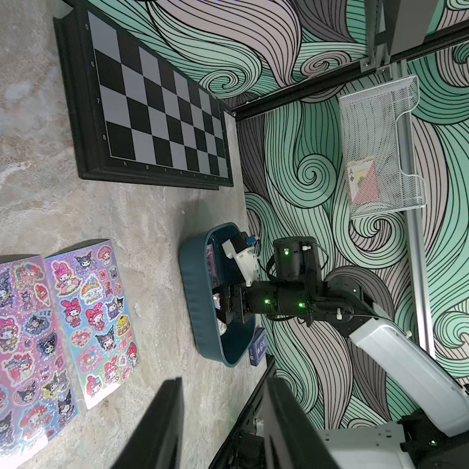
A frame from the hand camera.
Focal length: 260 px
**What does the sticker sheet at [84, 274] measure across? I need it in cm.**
approximately 8.0 cm

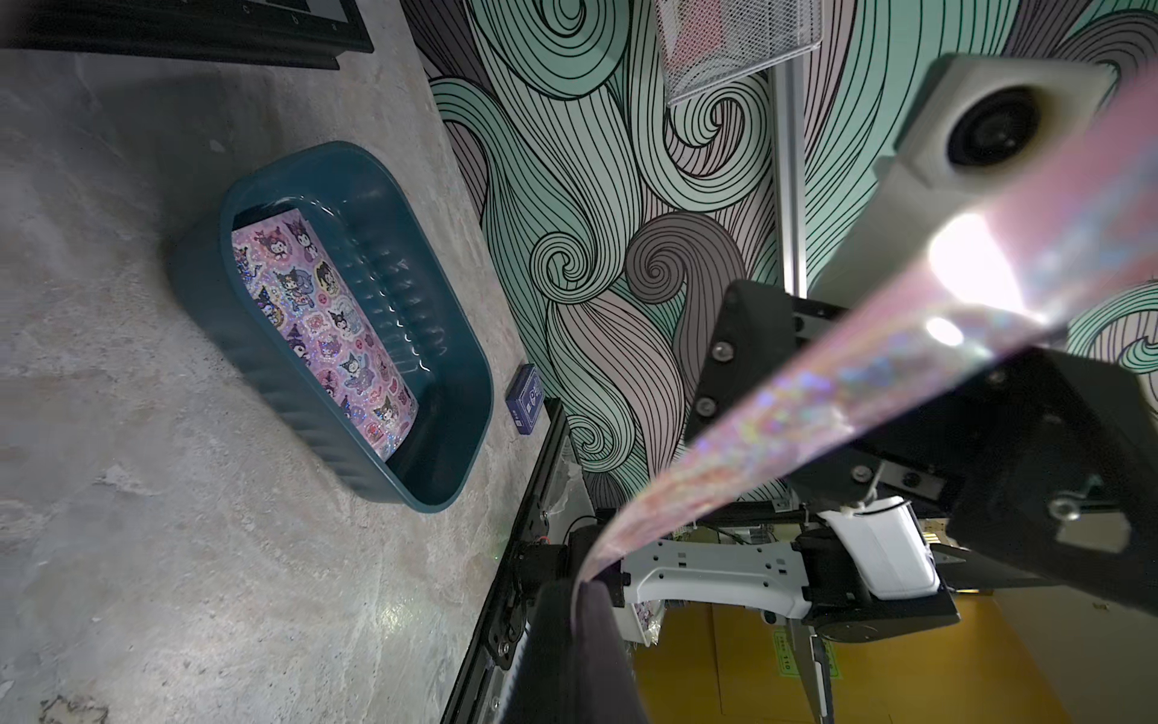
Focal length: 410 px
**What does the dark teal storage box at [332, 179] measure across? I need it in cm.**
approximately 16.4 cm

